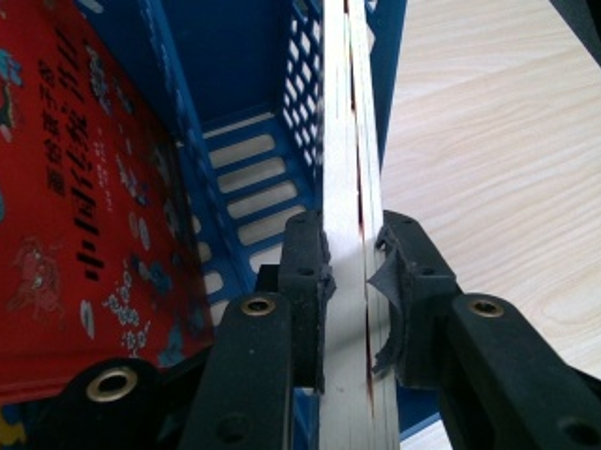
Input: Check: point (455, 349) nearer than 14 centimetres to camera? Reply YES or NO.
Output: YES.
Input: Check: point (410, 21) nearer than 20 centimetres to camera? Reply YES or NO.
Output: NO.
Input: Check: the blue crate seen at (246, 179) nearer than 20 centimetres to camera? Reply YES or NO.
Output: NO.
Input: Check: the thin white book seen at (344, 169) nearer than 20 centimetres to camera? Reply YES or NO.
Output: YES.
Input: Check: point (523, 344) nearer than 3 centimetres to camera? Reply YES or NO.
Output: NO.
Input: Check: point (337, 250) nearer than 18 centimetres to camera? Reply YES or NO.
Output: YES.
